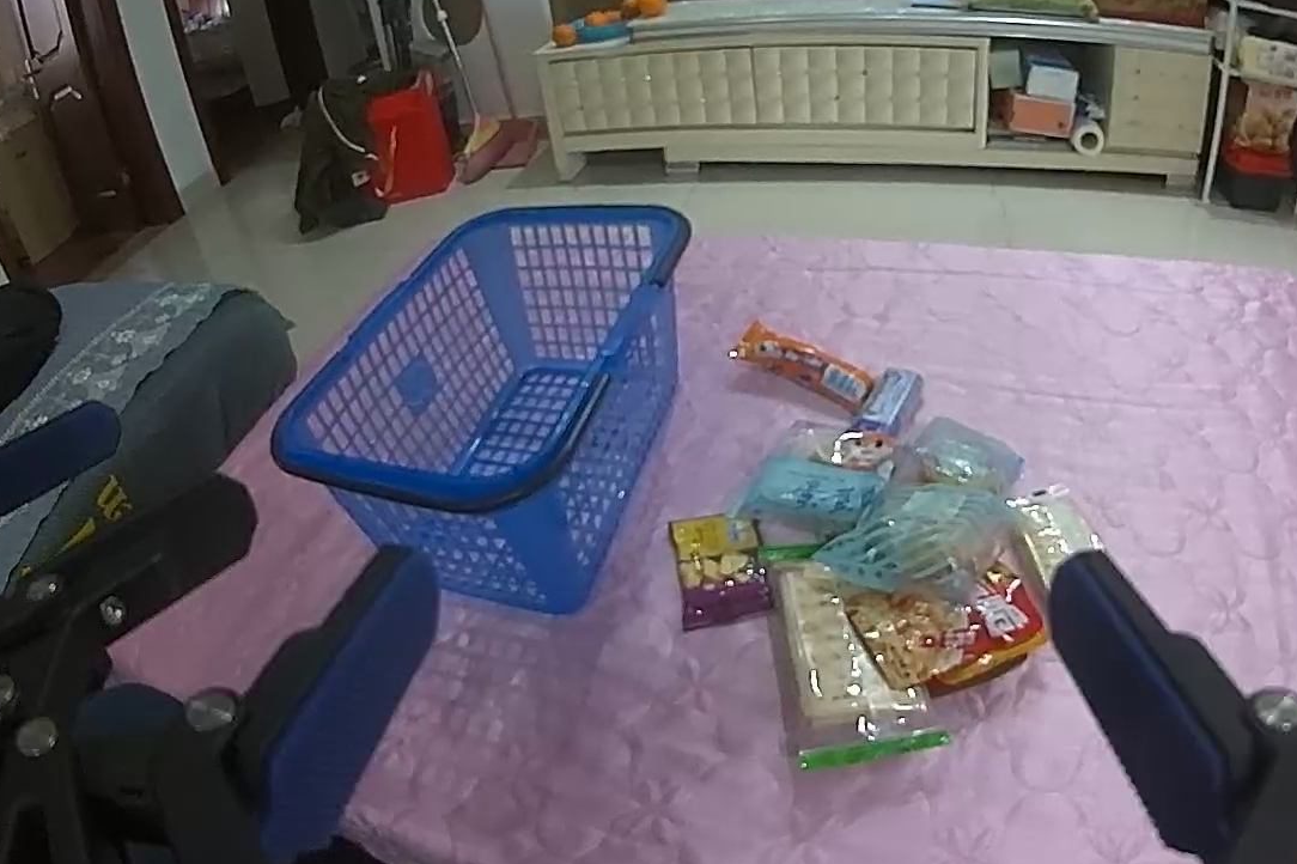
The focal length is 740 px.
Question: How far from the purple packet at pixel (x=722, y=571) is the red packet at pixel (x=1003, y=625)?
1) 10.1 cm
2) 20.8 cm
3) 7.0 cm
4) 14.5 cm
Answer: 4

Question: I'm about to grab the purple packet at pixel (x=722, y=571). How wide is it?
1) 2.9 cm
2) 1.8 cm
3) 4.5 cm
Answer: 3

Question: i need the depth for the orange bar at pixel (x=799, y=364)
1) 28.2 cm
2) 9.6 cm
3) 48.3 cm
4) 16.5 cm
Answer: 3

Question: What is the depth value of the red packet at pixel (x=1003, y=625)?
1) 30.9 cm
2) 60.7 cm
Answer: 1

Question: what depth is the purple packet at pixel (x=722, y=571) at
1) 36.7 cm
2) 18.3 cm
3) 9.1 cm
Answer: 1

